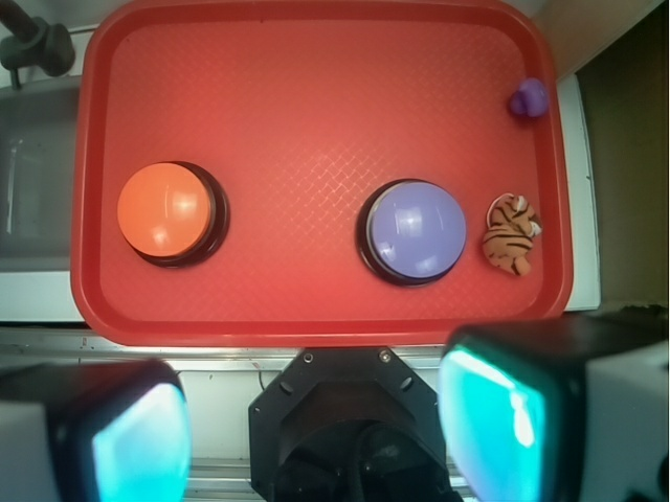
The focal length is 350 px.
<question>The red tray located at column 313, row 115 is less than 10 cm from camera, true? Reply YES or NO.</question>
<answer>NO</answer>
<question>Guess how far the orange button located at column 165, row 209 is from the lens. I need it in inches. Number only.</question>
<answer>9.8</answer>
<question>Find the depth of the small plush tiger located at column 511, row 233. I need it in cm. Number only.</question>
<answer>27.7</answer>
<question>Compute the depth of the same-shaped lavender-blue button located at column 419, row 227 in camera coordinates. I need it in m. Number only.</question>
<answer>0.254</answer>
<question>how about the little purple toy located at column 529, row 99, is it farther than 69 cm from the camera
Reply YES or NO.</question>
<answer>NO</answer>
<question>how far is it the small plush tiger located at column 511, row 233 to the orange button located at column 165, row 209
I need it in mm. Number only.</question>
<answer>271</answer>
